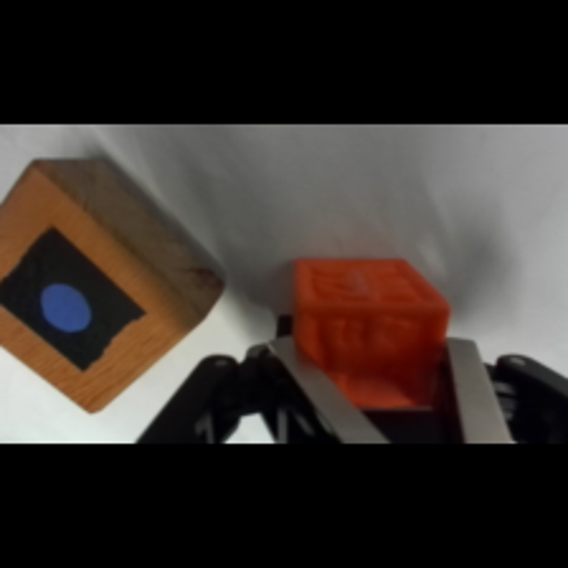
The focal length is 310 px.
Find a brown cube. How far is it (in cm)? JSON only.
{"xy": [95, 287], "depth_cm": 12.4}
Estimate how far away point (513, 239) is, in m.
0.139
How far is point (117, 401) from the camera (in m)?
0.195
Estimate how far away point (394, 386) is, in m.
0.110
